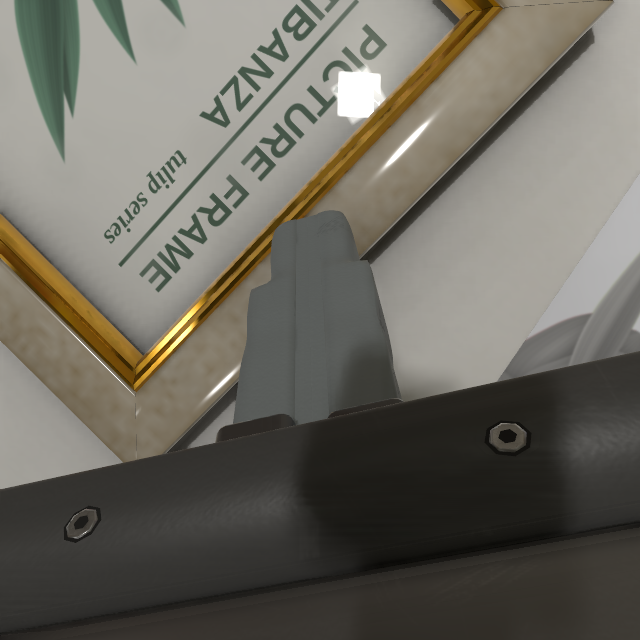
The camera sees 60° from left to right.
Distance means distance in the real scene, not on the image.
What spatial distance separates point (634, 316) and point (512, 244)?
4.5cm

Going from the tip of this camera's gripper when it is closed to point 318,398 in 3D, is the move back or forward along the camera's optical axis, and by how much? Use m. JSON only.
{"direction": "back", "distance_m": 0.061}

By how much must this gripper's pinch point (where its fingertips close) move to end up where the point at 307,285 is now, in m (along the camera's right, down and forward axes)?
(-0.002, 0.013, -0.033)

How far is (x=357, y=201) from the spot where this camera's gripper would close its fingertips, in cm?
2.3

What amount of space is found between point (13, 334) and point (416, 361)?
13.5cm

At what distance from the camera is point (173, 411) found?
0.588 feet

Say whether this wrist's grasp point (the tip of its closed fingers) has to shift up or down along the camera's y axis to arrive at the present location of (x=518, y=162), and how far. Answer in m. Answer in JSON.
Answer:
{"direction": "up", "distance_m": 0.030}

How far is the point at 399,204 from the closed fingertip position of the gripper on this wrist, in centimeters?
3.0

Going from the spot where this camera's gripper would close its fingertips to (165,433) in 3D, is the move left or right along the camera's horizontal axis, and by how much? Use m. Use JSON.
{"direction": "left", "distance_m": 0.050}

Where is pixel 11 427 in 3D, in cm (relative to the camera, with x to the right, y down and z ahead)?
(-11.6, 4.1, 20.7)

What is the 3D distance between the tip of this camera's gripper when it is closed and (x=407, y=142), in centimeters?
4.2

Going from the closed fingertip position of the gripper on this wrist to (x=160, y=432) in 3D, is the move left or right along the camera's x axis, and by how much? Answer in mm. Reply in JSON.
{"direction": "left", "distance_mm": 52}

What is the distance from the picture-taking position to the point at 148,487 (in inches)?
2.65

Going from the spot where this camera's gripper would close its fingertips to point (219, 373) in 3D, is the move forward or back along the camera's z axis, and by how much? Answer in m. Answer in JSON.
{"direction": "forward", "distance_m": 0.024}

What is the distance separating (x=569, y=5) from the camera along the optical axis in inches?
5.92

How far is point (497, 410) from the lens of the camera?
0.203ft

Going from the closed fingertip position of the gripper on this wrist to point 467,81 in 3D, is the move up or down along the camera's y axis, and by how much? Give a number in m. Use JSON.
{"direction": "up", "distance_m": 0.048}

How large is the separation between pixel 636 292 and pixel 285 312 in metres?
0.126

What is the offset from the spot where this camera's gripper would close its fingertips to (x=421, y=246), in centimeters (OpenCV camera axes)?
(3.4, -0.4, 3.0)

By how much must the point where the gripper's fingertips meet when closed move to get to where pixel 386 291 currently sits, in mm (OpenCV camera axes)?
(23, 11, 33)
